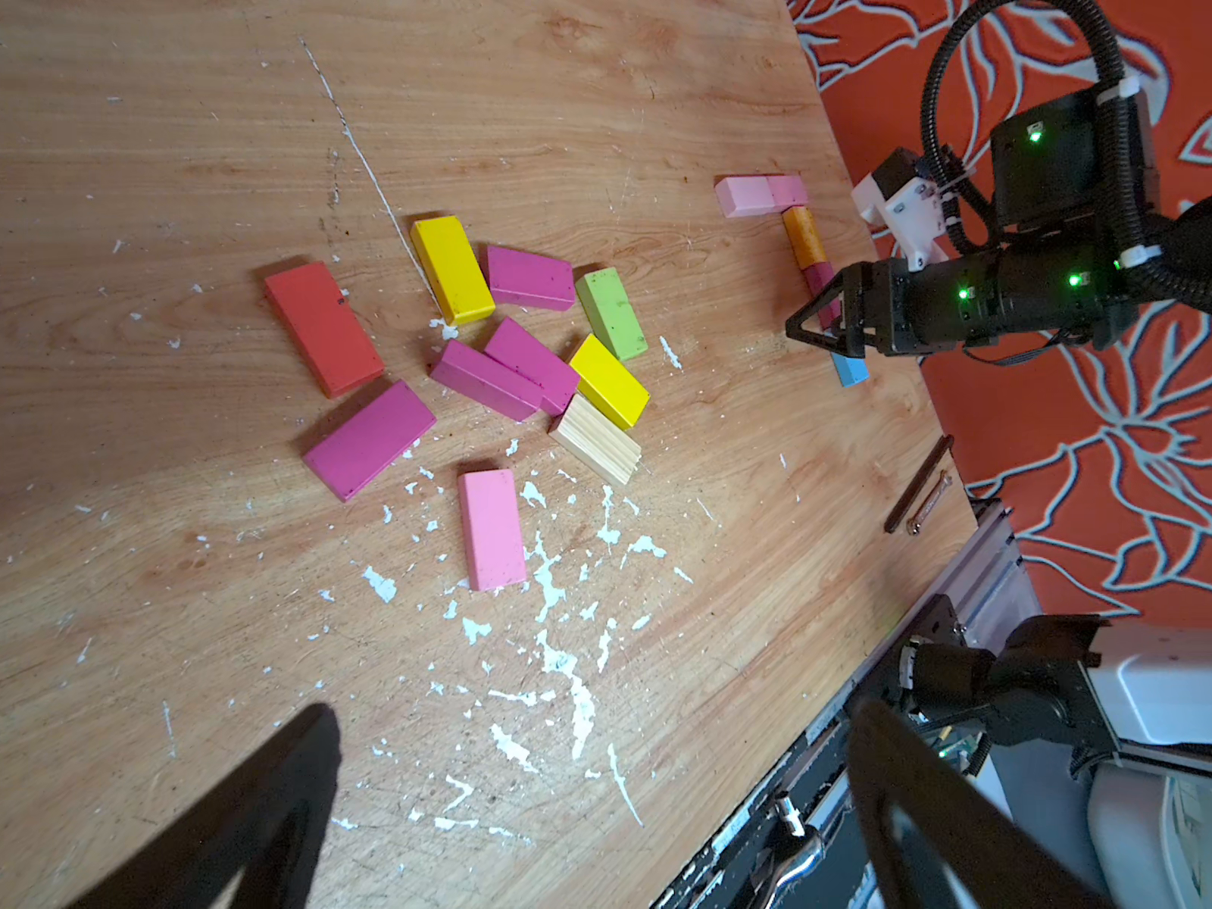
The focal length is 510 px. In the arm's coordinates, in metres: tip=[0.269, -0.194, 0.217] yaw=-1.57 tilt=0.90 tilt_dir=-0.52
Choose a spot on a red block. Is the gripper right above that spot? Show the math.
Red block: at (322, 328)
Spot straight below the gripper: (388, 648)
Error right in the picture ≈ -0.049 m
Error up in the picture ≈ 0.144 m
Picture right, in the arm's axes = (cos(yaw), sin(yaw)) = (cos(-1.57), sin(-1.57)) = (0.001, -1.000)
Picture up, in the arm's axes = (-sin(yaw), cos(yaw)) = (1.000, 0.001)
Move = error right × picture right + error up × picture up = -0.049 × (0.001, -1.000) + 0.144 × (1.000, 0.001) = (0.144, 0.049) m
New position = tip + move = (0.269, -0.194) + (0.144, 0.049) = (0.413, -0.145) m
Distance to move = √(0.144² + 0.049²) = 0.152 m
Lined up (within 0.02 m)? 0.152 ≥ 0.02, so no
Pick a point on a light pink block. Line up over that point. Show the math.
Light pink block: at (492, 528)
Spot straight below the gripper: (388, 648)
Error right in the picture ≈ 0.046 m
Error up in the picture ≈ 0.057 m
Picture right, in the arm's axes = (cos(yaw), sin(yaw)) = (cos(-1.57), sin(-1.57)) = (0.001, -1.000)
Picture up, in the arm's axes = (-sin(yaw), cos(yaw)) = (1.000, 0.001)
Move = error right × picture right + error up × picture up = 0.046 × (0.001, -1.000) + 0.057 × (1.000, 0.001) = (0.057, -0.046) m
New position = tip + move = (0.269, -0.194) + (0.057, -0.046) = (0.326, -0.240) m
Distance to move = √(0.057² + (-0.046)²) = 0.073 m
Lined up before the move (within 0.02 m)? 0.073 ≥ 0.02, so no
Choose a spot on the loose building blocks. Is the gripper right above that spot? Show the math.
Loose building blocks: at (536, 366)
Spot straight below the gripper: (388, 648)
Error right in the picture ≈ 0.067 m
Error up in the picture ≈ 0.150 m
Picture right, in the arm's axes = (cos(yaw), sin(yaw)) = (cos(-1.57), sin(-1.57)) = (0.001, -1.000)
Picture up, in the arm's axes = (-sin(yaw), cos(yaw)) = (1.000, 0.001)
Move = error right × picture right + error up × picture up = 0.067 × (0.001, -1.000) + 0.150 × (1.000, 0.001) = (0.150, -0.067) m
New position = tip + move = (0.269, -0.194) + (0.150, -0.067) = (0.419, -0.261) m
Distance to move = √(0.150² + (-0.067)²) = 0.164 m
Lined up (within 0.02 m)? 0.164 ≥ 0.02, so no
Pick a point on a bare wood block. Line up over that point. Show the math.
Bare wood block: at (595, 448)
Spot straight below the gripper: (388, 648)
Error right in the picture ≈ 0.112 m
Error up in the picture ≈ 0.108 m
Picture right, in the arm's axes = (cos(yaw), sin(yaw)) = (cos(-1.57), sin(-1.57)) = (0.001, -1.000)
Picture up, in the arm's axes = (-sin(yaw), cos(yaw)) = (1.000, 0.001)
Move = error right × picture right + error up × picture up = 0.112 × (0.001, -1.000) + 0.108 × (1.000, 0.001) = (0.108, -0.112) m
New position = tip + move = (0.269, -0.194) + (0.108, -0.112) = (0.377, -0.306) m
Distance to move = √(0.108² + (-0.112)²) = 0.156 m
Lined up before the move (within 0.02 m)? 0.156 ≥ 0.02, so no
